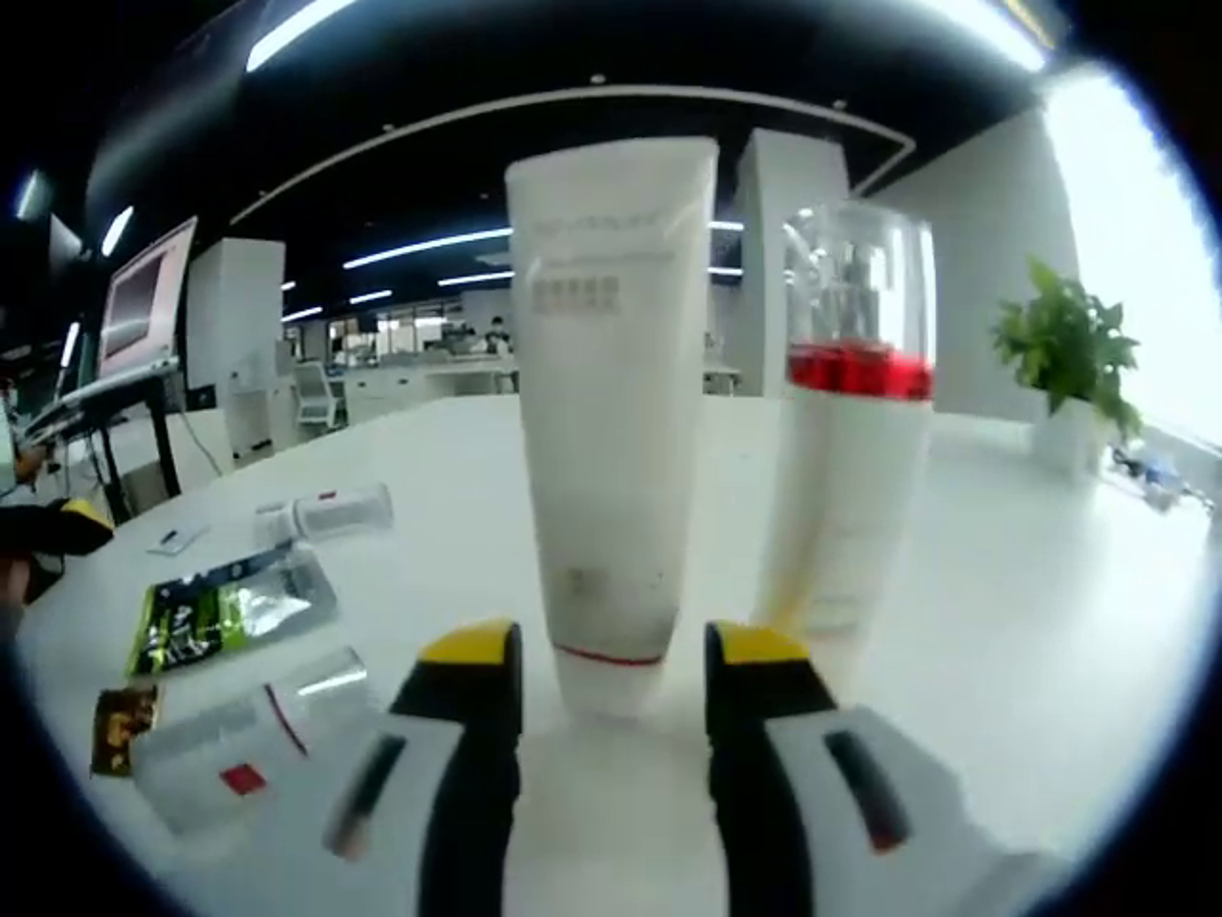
How wide should I open the fingers to get around the white tube located at (608, 218)?
Answer:
45 mm or so.
What's the distance from my viewpoint to the white tube located at (608, 218)?
Answer:
Around 88 mm.
